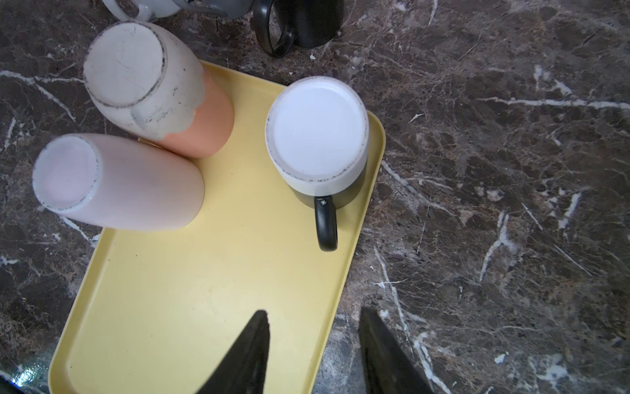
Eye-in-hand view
Is the black mug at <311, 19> to the left or right of the yellow tray at <174, 290> in the image? Right
Take the black mug as the reference point: in the frame, is the yellow tray at <174, 290> up or down from it? Down
Will moving the gripper forward by 0.5 metres undershoot the black mug at the fingertips? (yes/no) No
